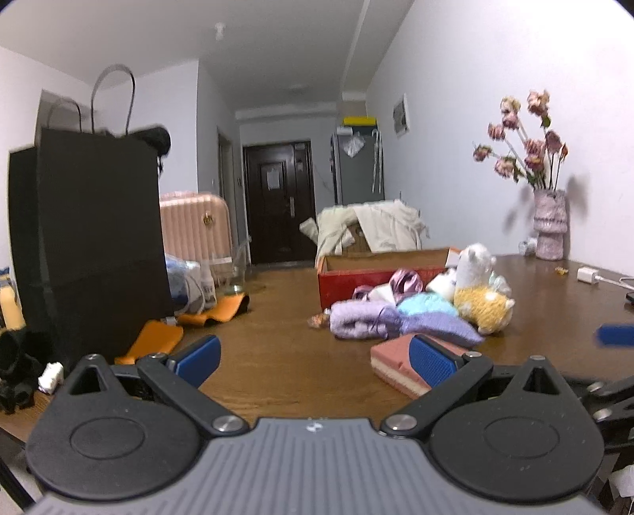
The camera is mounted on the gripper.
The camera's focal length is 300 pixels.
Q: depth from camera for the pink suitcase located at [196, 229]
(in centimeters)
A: 69.6cm.
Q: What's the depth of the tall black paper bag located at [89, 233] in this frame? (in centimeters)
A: 30.0cm.
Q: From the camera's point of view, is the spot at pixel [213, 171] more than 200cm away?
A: Yes.
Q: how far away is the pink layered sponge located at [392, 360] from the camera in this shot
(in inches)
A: 10.8in.
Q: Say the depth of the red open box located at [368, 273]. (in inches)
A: 19.5in.
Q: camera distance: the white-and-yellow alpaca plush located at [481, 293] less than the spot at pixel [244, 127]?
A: Yes.
